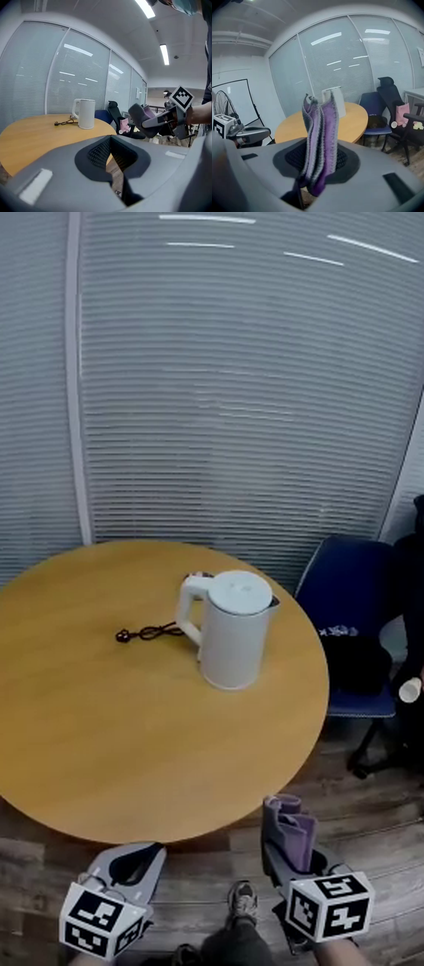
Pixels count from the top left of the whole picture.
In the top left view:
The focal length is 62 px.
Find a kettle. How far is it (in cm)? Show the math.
Position in the image: (86, 114)
Edges: (71, 113), (94, 114)
Span in pixels = sqrt((94 - 71)^2 + (114 - 113)^2) = 23 px
Real span: about 20.2 cm
Distance = focal length * real span / span in pixels = 62 * 20.2 / 23 = 54.5 cm
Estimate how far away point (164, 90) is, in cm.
374.5
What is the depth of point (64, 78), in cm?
79.8
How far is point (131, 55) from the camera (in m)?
2.090
